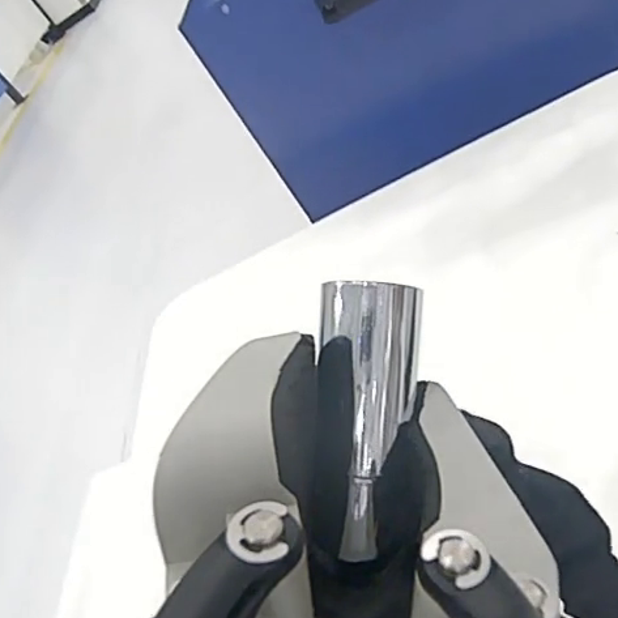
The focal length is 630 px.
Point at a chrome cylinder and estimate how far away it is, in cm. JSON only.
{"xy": [378, 319], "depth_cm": 11.8}
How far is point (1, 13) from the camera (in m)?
4.865
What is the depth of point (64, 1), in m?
5.367
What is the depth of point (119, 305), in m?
2.119
